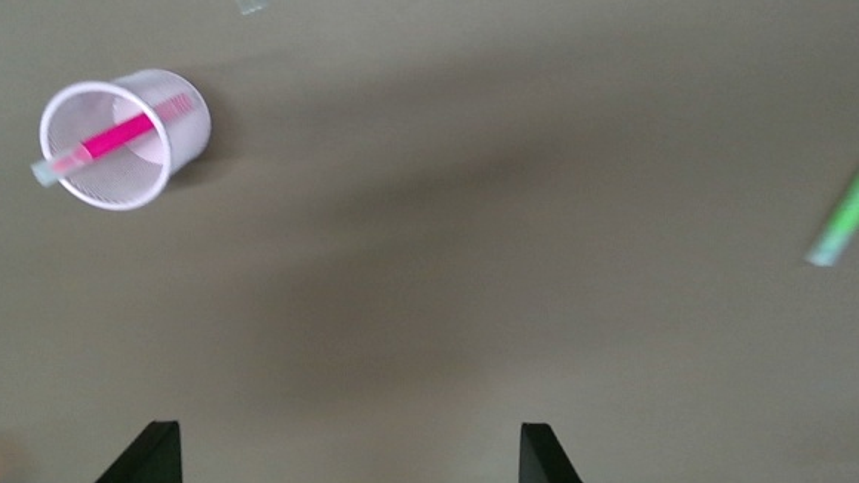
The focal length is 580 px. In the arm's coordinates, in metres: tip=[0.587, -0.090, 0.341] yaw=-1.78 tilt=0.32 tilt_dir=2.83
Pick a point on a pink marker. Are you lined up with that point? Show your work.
Pink marker: at (64, 163)
Where the gripper would land: (389, 129)
Gap right in the image ≈ -0.223 m
Gap up in the image ≈ 0.005 m (measured in the arm's xy plane; from this camera angle, the point appears below the landing spot)
Image right, in the arm's axes = (cos(yaw), sin(yaw)) = (cos(-1.78), sin(-1.78)) = (-0.208, -0.978)
Image up, in the arm's axes = (-sin(yaw), cos(yaw)) = (0.978, -0.208)
Move = gap right · image right + gap up · image up = -0.223 · (-0.208, -0.978) + 0.005 · (0.978, -0.208) = (0.051, 0.217) m
Target = tip + move = (0.587, -0.090) + (0.051, 0.217) = (0.638, 0.127) m
Distance to move = √(0.051² + 0.217²) = 0.223 m
Lined up (within 0.02 m)? 0.223 ≥ 0.02, so no
